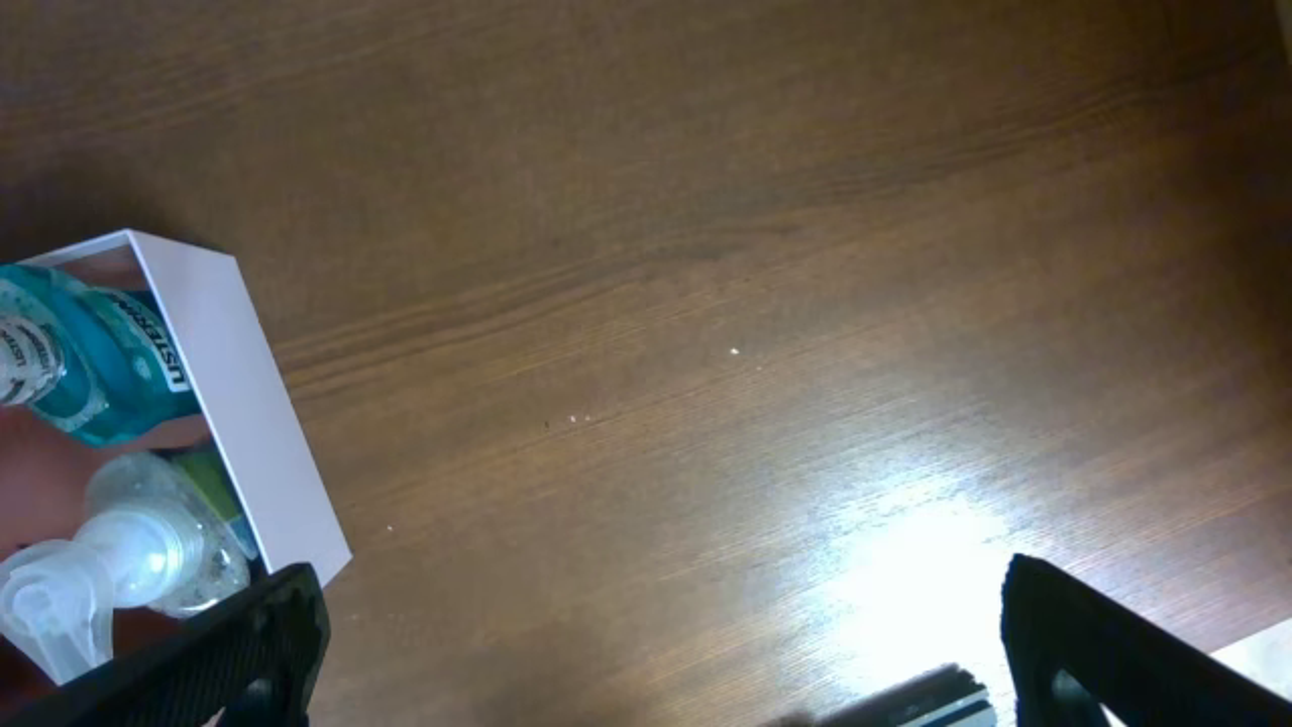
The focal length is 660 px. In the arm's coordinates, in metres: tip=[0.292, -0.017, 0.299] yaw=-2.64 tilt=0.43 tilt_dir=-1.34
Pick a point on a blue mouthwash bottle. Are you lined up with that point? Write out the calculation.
Blue mouthwash bottle: at (91, 370)
Going straight down, the gripper lands at: (580, 410)
Error right in the picture ≈ -0.189 m
Error up in the picture ≈ 0.028 m
Picture right, in the arm's axes = (cos(yaw), sin(yaw)) = (cos(-2.64), sin(-2.64)) = (-0.877, -0.481)
Picture up, in the arm's axes = (-sin(yaw), cos(yaw)) = (0.481, -0.877)
Move = error right × picture right + error up × picture up = -0.189 × (-0.877, -0.481) + 0.028 × (0.481, -0.877) = (0.179, 0.066) m
Goal = tip + move = (0.292, -0.017) + (0.179, 0.066) = (0.471, 0.049) m
Distance to move = √(0.179² + 0.066²) = 0.191 m
Lined up (within 0.02 m)? 0.191 ≥ 0.02, so no
